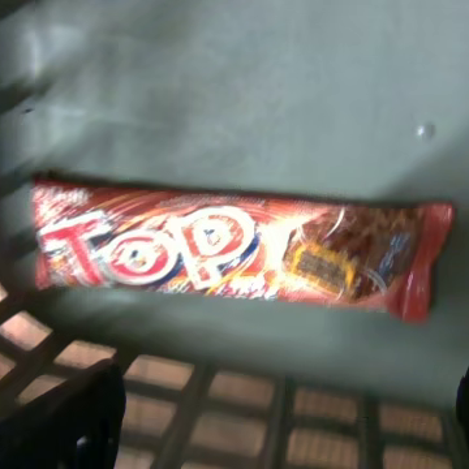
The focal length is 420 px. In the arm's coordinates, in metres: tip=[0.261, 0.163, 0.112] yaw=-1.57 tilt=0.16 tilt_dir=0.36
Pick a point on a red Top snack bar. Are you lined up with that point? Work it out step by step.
Red Top snack bar: pixel (240, 254)
Where the gripper would land: (297, 264)
Offset right in the picture ≈ -0.022 m
Offset up in the picture ≈ 0.003 m
Picture right, in the arm's axes = (cos(yaw), sin(yaw)) = (cos(-1.57), sin(-1.57)) = (0.001, -1.000)
Picture up, in the arm's axes = (-sin(yaw), cos(yaw)) = (1.000, 0.001)
Move = offset right * picture right + offset up * picture up = -0.022 * (0.001, -1.000) + 0.003 * (1.000, 0.001) = (0.003, 0.022) m
New position = tip + move = (0.261, 0.163) + (0.003, 0.022) = (0.264, 0.185) m
Length of the move = sqrt(0.003^2 + 0.022^2) = 0.022 m
Lined up (within 0.02 m)? 0.022 >= 0.02, so no
